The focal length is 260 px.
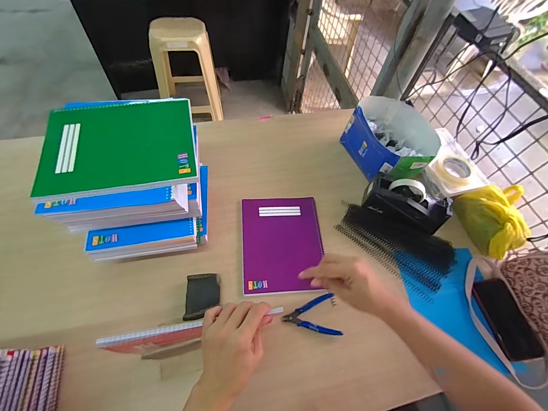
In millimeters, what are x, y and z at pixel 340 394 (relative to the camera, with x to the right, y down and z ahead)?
(139, 399, 556)

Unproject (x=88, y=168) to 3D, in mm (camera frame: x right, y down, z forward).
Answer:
(-345, -69, 483)

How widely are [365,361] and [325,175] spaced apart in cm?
53.0

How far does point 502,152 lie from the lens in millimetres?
779

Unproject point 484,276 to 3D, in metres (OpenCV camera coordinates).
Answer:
(0.585, 0.197, 0.730)

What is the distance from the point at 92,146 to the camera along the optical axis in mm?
492

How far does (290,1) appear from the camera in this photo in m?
2.256

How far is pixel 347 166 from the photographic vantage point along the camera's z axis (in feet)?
2.862

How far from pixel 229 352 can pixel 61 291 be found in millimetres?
503

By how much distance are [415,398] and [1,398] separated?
70.2cm

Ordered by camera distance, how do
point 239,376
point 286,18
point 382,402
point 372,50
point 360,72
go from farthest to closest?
1. point 286,18
2. point 360,72
3. point 372,50
4. point 382,402
5. point 239,376

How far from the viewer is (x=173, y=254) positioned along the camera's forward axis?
2.034 ft

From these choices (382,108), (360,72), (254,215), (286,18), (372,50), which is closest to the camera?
(254,215)

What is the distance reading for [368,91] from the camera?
50.16 inches

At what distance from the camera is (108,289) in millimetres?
614

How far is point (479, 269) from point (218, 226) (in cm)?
73.4

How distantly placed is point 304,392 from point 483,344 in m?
0.442

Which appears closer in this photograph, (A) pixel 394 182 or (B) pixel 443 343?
(B) pixel 443 343

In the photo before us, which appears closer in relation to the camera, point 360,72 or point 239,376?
point 239,376

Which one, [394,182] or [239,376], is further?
[394,182]

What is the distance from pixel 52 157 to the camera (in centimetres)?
45.6

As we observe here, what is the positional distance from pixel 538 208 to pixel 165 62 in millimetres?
2739

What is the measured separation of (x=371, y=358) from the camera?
573 mm
